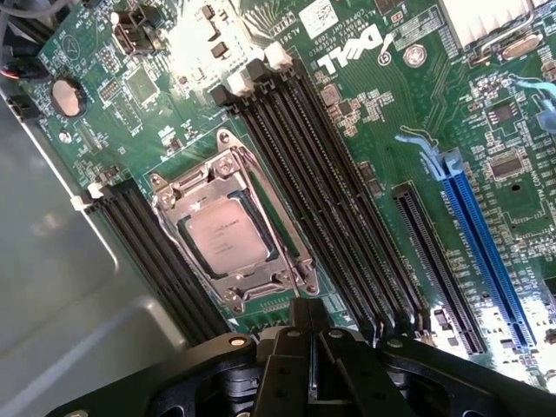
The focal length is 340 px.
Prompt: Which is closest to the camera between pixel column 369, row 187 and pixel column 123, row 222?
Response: pixel column 369, row 187

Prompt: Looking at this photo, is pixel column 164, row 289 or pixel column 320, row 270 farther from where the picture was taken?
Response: pixel column 164, row 289

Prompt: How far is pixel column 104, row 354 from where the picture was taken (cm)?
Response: 20.8 cm

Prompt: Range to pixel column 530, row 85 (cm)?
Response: 10.7 cm

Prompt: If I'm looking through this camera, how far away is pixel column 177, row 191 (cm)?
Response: 19.3 cm

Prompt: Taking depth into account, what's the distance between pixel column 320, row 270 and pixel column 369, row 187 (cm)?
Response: 5.5 cm

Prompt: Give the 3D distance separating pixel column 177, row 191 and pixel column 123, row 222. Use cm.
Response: 5.3 cm

